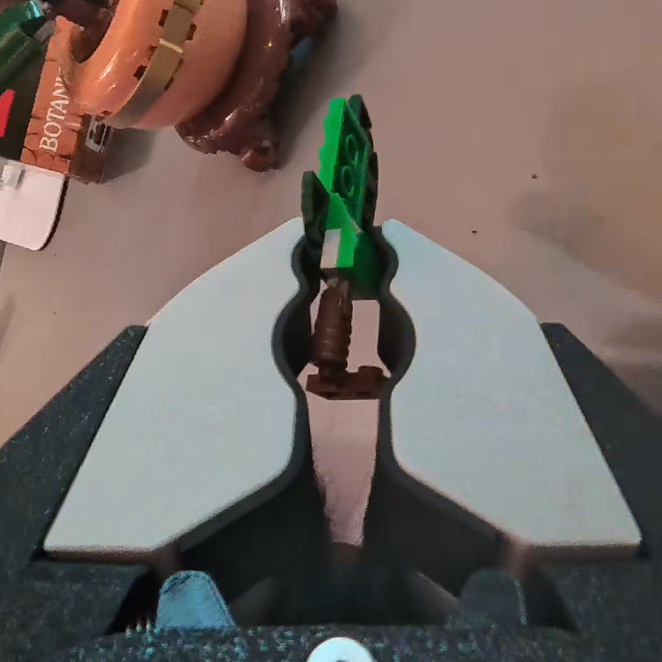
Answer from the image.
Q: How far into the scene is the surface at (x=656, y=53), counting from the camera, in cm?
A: Roughly 12.8 cm from the viewpoint.
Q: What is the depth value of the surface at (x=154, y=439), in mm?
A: Roughly 79 mm from the viewpoint.
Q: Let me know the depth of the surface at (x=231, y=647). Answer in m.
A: Around 0.055 m.
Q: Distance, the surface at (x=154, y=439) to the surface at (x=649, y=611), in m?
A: I get 0.058 m.
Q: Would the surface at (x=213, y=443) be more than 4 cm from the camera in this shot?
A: Yes.
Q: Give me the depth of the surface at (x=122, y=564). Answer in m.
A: That's 0.066 m.
